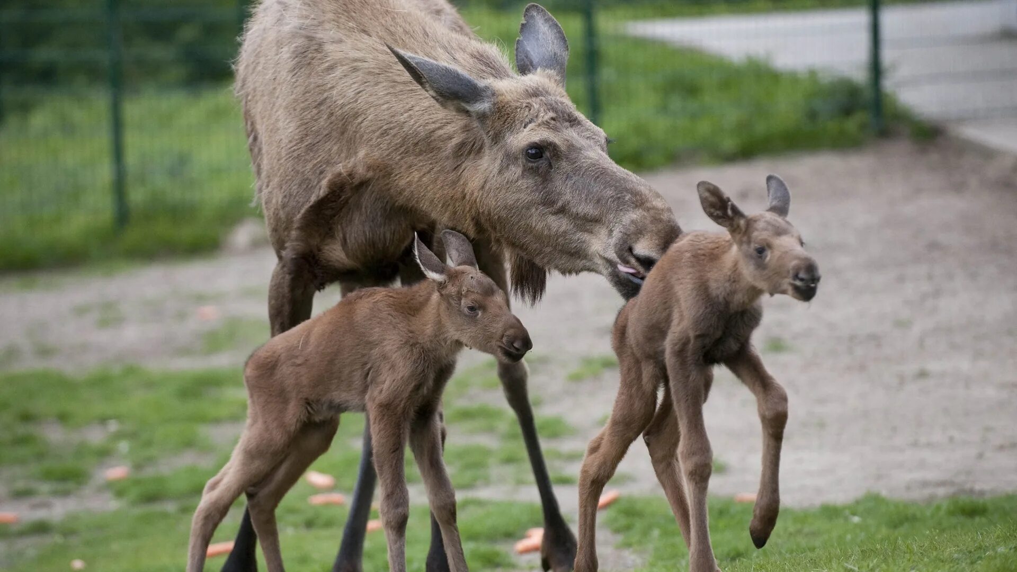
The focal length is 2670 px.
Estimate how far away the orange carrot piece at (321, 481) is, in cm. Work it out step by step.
Endpoints: (303, 476), (335, 484)
Real size ~ 23.2 cm
Apparent size = sqrt((335 - 303)**2 + (484 - 476)**2) = 33 px
Distance from the camera = focal length * real size / apparent size = 2670 * 23.2 / 33 = 1877.1 cm
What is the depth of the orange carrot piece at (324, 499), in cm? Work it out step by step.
Endpoints: (307, 499), (345, 498)
Real size ~ 25.6 cm
Apparent size = sqrt((345 - 307)**2 + (499 - 498)**2) = 38 px
Distance from the camera = focal length * real size / apparent size = 2670 * 25.6 / 38 = 1798.7 cm
